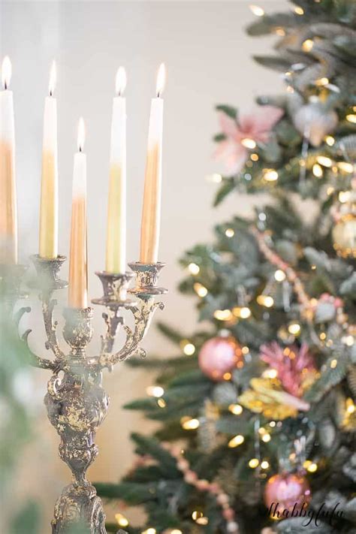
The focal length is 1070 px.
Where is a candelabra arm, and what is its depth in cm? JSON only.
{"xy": [46, 298], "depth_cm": 121.8}
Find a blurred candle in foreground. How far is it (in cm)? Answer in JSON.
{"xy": [117, 182], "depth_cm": 124.9}
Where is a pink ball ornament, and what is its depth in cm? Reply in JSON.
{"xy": [287, 491], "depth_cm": 208.9}
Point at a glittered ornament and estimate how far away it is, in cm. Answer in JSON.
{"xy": [315, 122], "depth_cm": 209.6}
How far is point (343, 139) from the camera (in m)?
2.072
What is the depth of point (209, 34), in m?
2.901
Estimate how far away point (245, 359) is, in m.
2.264
